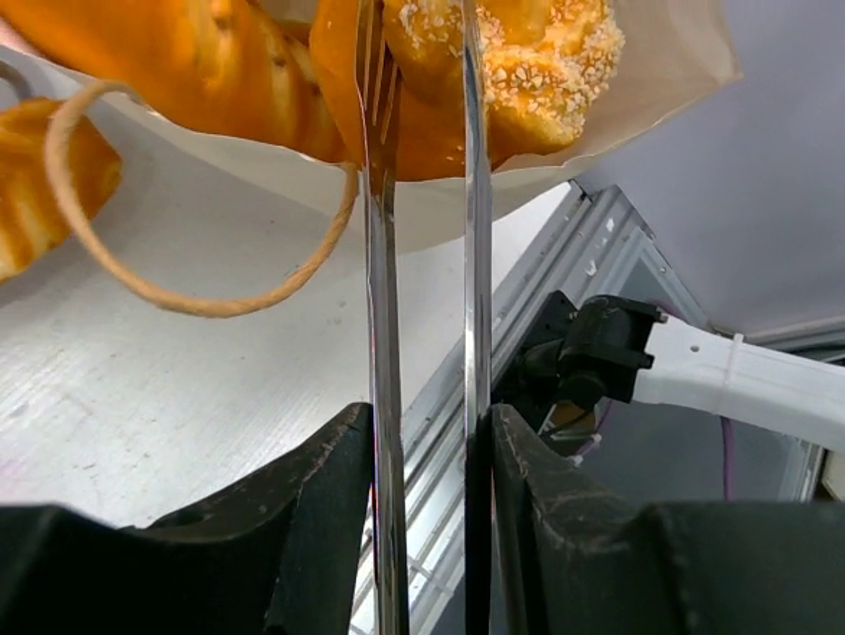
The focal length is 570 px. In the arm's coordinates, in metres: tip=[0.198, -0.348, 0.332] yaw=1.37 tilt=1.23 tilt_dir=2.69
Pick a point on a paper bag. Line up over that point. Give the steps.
Paper bag: at (681, 58)
Where the gripper would land: (430, 415)
Offset right in the image ≈ 0.149 m
Offset up in the image ≈ 0.196 m
Image right, in the arm's axes = (cos(yaw), sin(yaw)) = (cos(1.37), sin(1.37)) = (0.199, 0.980)
Image up, in the arm's axes = (-sin(yaw), cos(yaw)) = (-0.980, 0.199)
Move = offset right × image right + offset up × image up = 0.149 × (0.199, 0.980) + 0.196 × (-0.980, 0.199) = (-0.162, 0.185) m
Goal = tip + move = (0.198, -0.348) + (-0.162, 0.185) = (0.036, -0.163) m
Distance to move = √((-0.162)² + 0.185²) = 0.246 m
Lined up before the move (within 0.02 m)? 0.246 ≥ 0.02, so no
